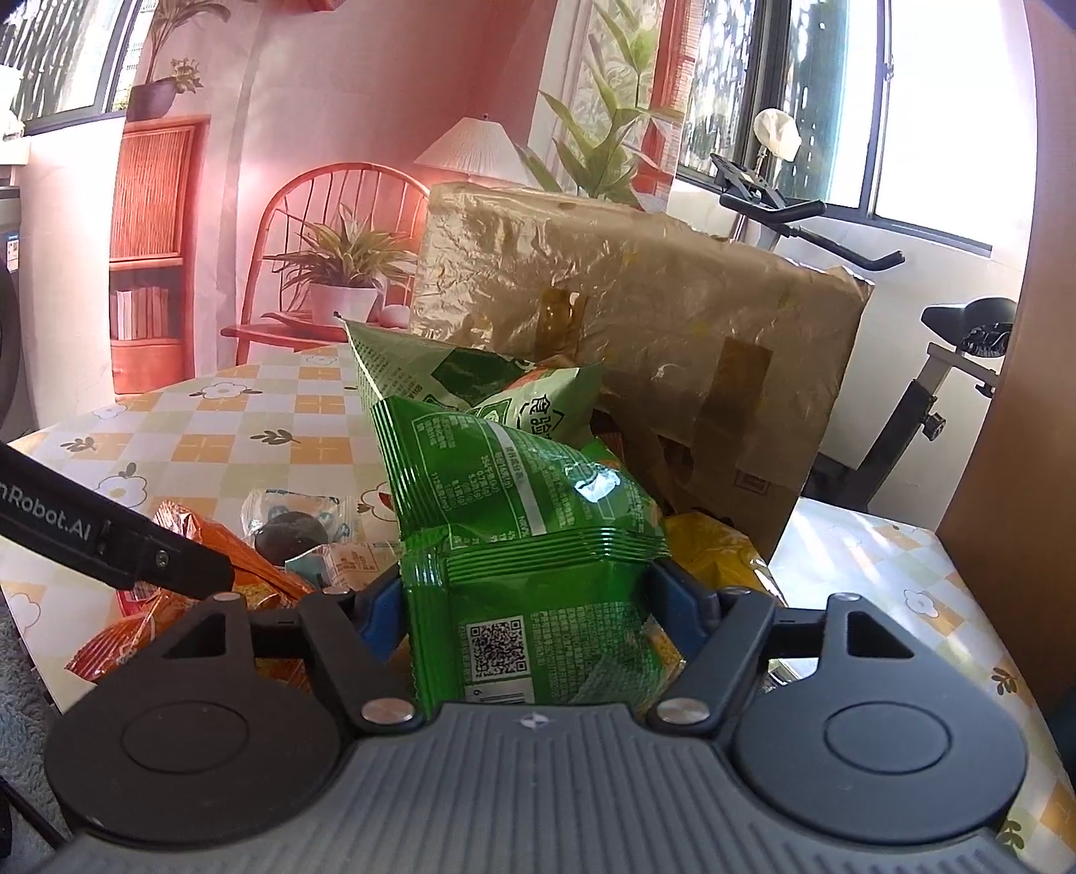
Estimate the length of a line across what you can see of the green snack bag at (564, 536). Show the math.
Real size ≈ 6.6 cm
Edges: (400, 563), (658, 522)
Size in the image = sqrt((658 - 400)^2 + (563 - 522)^2) = 261 px
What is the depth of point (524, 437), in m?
0.131
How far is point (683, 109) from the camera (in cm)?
98.5
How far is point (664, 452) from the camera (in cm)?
28.8
